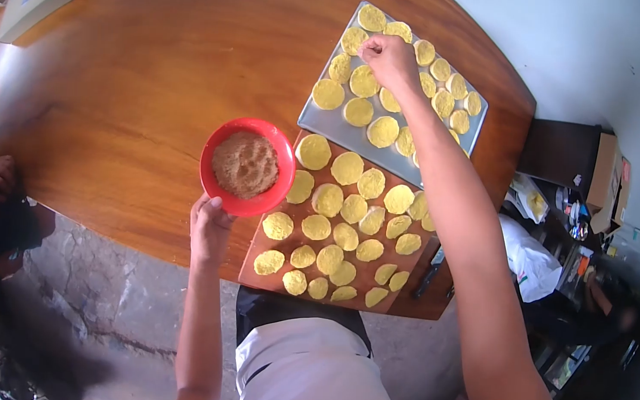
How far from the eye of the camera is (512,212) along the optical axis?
1.624 metres

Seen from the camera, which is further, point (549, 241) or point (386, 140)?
point (549, 241)

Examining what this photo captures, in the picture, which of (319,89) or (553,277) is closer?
(319,89)

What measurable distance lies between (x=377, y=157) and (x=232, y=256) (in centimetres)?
38.4

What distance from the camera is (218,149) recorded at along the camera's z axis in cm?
37.7

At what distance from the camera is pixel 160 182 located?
0.443 metres

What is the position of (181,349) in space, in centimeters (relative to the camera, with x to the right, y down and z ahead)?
(-22.2, 23.1, 32.7)

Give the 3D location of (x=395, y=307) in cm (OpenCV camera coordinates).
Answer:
(22.7, 32.1, 72.6)

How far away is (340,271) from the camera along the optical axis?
0.580 meters

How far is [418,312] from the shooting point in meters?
0.773

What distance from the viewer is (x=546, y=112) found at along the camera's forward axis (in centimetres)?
73.4

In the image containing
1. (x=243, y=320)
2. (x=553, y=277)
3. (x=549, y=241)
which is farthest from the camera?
(x=549, y=241)

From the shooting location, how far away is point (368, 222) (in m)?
0.577

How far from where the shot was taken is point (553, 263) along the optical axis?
1126 millimetres

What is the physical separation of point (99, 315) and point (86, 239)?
0.543 m

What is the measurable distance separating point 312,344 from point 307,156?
354 mm

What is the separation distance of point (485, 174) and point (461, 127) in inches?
6.85

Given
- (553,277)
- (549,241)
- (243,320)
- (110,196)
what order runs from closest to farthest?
(110,196)
(243,320)
(553,277)
(549,241)

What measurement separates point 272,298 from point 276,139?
0.356 meters

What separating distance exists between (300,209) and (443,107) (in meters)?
0.418

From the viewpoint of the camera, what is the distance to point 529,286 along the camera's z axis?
124.0cm

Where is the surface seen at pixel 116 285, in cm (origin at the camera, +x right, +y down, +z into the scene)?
(-121.4, 48.3, 116.8)

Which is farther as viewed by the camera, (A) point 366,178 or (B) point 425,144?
(A) point 366,178
